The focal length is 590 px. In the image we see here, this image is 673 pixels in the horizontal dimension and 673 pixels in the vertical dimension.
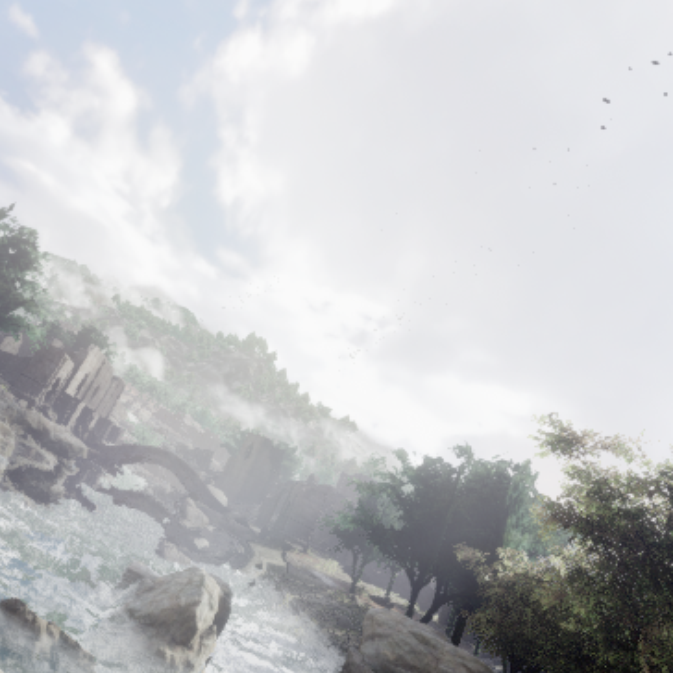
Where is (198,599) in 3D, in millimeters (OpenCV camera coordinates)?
(-4670, 8584, 20118)

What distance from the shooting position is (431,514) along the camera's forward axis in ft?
123

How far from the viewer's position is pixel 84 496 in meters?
42.1

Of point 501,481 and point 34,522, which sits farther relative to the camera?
point 501,481

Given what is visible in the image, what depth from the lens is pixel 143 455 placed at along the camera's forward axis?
61.3 meters

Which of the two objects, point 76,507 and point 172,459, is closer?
point 76,507

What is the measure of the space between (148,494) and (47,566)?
44.9 meters

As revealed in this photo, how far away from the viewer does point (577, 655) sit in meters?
24.7

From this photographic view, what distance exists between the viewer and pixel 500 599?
30.5 meters

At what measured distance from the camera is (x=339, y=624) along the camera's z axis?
36.4m

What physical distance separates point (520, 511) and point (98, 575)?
22.6 metres

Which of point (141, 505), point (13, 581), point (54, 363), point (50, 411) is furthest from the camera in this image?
point (50, 411)

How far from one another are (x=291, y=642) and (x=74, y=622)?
40.7 ft

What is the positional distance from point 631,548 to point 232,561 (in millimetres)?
33311

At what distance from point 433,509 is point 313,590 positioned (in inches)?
492

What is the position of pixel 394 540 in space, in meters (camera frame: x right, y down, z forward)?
(3.17, 11.89, 36.92)

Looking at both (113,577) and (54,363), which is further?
(54,363)

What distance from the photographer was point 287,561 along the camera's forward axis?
52655 millimetres

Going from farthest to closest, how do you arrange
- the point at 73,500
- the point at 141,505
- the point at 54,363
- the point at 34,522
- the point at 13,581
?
the point at 54,363, the point at 141,505, the point at 73,500, the point at 34,522, the point at 13,581

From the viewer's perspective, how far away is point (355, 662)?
24.6 m

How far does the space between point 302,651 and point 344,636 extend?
5317 millimetres

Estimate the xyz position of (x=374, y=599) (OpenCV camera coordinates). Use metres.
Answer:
(2.69, 21.16, 51.12)

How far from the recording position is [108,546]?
35.0 m
